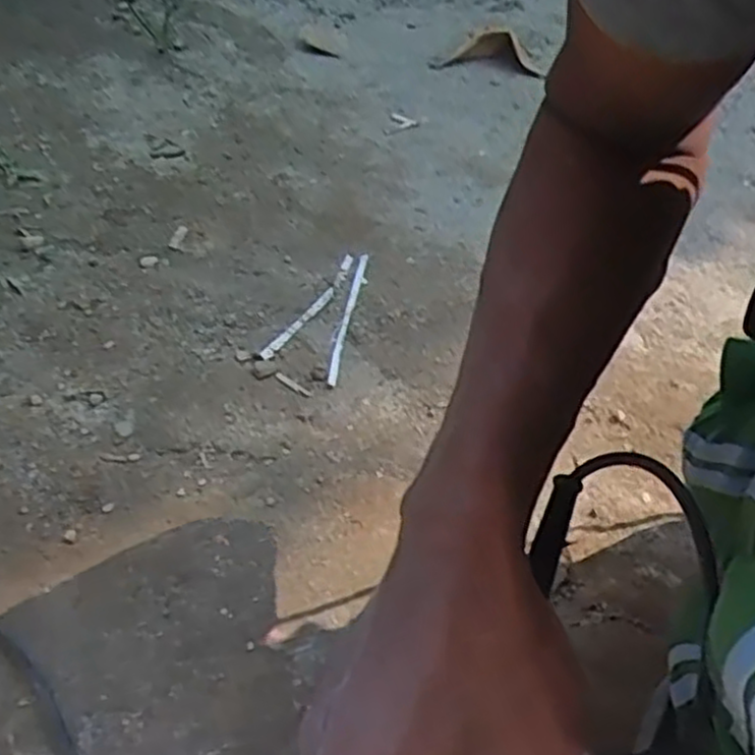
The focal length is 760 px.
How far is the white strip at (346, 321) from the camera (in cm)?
75.7
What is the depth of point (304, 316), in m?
0.757
